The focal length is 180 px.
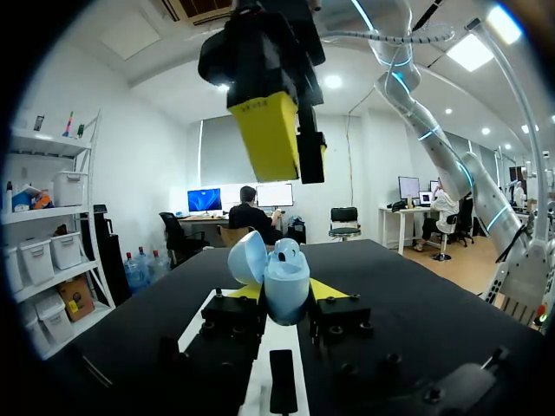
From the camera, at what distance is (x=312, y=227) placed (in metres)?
2.897

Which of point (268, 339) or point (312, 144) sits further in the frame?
point (268, 339)

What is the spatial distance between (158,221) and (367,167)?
132.86 inches

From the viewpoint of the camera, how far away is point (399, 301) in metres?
0.245

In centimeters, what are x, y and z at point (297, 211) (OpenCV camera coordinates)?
(17.1, -0.9, 290.3)

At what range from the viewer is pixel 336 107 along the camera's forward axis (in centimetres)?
271.1

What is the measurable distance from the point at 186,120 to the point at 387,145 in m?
3.553

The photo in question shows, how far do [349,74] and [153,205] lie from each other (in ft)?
10.487

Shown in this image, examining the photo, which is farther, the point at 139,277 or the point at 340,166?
the point at 340,166

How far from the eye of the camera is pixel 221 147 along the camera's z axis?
9.556ft

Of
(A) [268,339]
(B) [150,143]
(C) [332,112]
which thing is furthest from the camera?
(C) [332,112]

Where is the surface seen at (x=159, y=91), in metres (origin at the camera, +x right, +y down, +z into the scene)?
(-1.695, -1.604, 1.588)

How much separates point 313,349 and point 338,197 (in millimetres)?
2849

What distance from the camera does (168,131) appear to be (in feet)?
7.619

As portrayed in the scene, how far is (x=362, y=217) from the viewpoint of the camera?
286.6cm

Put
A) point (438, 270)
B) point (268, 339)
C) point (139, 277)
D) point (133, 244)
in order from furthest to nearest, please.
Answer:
point (133, 244) > point (438, 270) > point (139, 277) > point (268, 339)

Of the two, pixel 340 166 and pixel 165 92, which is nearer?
pixel 165 92

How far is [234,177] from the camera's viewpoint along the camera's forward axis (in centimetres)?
292.3

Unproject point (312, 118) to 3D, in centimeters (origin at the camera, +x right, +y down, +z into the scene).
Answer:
(2.2, -7.8, 13.7)

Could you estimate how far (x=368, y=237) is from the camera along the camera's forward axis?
2.766 meters

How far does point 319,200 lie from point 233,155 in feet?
5.311

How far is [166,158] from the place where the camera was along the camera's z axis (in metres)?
2.361

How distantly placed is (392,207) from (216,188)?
8.653 feet
